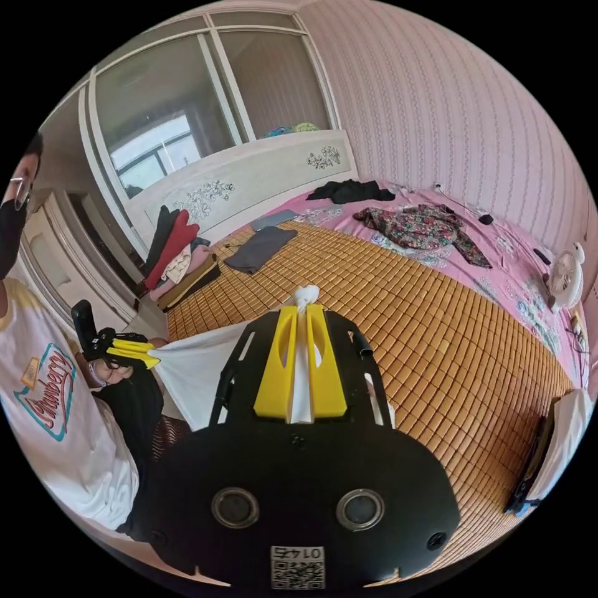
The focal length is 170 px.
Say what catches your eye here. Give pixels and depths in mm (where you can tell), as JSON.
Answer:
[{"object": "grey garment", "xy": [262, 246], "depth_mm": 697}, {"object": "bamboo mat", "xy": [405, 323], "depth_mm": 359}, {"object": "short sleeve", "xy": [192, 373]}, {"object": "small fan", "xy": [564, 278]}, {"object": "floral garment", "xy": [423, 225], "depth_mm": 550}]

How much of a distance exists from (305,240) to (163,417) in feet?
2.696

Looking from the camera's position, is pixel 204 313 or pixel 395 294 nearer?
pixel 395 294

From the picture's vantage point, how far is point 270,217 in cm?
94.2

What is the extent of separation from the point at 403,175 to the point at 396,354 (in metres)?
1.454

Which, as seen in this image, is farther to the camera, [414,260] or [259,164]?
[259,164]

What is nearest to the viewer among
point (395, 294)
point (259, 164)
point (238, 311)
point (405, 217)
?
point (395, 294)

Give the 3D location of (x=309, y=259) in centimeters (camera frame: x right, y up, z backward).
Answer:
(3.0, 16.1, -59.3)

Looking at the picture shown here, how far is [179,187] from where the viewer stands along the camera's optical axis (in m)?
0.671

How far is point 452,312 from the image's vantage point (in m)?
0.339

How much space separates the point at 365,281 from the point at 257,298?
0.323m

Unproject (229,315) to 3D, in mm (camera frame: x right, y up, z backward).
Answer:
(-213, -29, -498)

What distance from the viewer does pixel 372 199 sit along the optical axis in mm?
901

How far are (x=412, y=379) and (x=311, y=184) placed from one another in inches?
51.64

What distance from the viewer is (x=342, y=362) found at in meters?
0.075

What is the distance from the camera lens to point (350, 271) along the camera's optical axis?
1.673 ft

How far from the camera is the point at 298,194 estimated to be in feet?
3.549

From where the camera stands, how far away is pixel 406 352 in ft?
1.043
